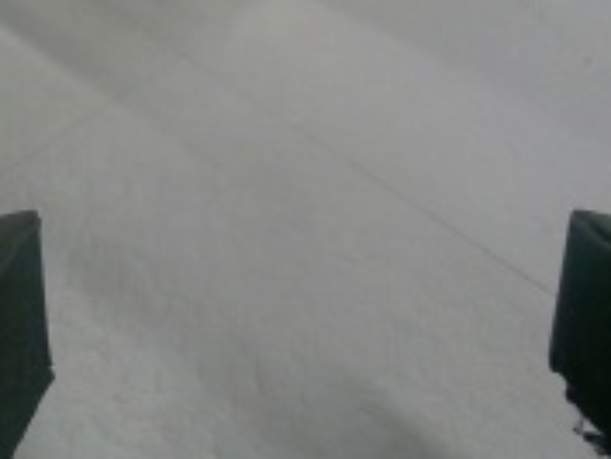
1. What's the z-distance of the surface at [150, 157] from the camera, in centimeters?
Roughly 16.3cm
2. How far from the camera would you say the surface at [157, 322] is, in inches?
Roughly 5.4in
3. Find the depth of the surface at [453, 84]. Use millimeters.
Roughly 193mm
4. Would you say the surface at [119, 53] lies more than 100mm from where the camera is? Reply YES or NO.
YES
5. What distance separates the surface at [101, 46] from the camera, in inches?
Roughly 7.2in
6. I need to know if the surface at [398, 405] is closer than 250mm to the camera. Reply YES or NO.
YES
